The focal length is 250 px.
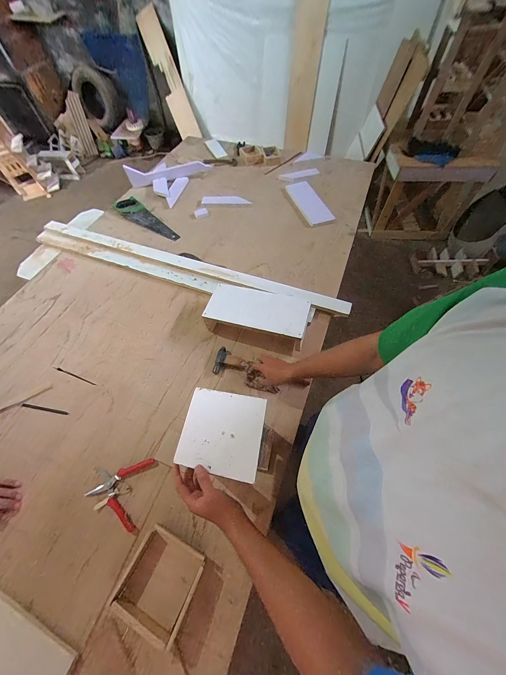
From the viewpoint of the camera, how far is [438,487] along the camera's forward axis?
20.3 cm

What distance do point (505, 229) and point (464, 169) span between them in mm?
514

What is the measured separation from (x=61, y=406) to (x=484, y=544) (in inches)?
37.60

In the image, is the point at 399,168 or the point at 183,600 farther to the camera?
the point at 399,168

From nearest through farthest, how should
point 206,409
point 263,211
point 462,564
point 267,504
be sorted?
point 462,564 → point 206,409 → point 267,504 → point 263,211

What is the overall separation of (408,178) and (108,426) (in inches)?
96.64

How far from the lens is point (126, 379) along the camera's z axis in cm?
79.2

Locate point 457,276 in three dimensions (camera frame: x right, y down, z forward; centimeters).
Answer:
(154.0, -46.3, 185.4)

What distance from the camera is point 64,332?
2.920 feet

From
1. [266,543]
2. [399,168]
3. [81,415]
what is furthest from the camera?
[399,168]

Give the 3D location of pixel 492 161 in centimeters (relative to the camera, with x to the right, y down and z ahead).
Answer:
(167.1, -122.8, 171.2)

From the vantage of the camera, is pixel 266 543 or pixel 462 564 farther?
pixel 266 543

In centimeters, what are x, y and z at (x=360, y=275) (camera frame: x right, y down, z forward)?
(47.2, -27.3, 108.2)

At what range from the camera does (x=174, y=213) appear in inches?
48.08

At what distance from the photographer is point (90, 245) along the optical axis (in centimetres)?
108.2

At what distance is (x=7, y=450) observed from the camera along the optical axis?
27.10 inches

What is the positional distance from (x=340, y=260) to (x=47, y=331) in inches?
45.87

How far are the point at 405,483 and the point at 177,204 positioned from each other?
4.668 feet

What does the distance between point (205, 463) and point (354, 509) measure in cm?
27.1

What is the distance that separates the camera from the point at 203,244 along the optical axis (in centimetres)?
107.6

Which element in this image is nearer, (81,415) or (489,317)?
(489,317)

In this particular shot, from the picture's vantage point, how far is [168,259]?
1.014 m

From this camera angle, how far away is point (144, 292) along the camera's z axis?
0.965 meters
